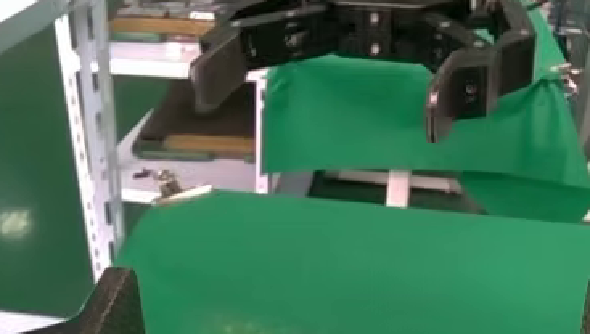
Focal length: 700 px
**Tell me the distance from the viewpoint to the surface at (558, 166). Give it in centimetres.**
It's 123.6 cm away.

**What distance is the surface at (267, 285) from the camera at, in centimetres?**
I'd estimate 65.2 cm.

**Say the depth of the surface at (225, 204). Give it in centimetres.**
Close to 78.0 cm.

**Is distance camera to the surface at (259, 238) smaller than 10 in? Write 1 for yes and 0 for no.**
0

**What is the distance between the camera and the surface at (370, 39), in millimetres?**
I'd say 320 mm.

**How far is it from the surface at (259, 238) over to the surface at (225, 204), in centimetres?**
About 7.7 cm.

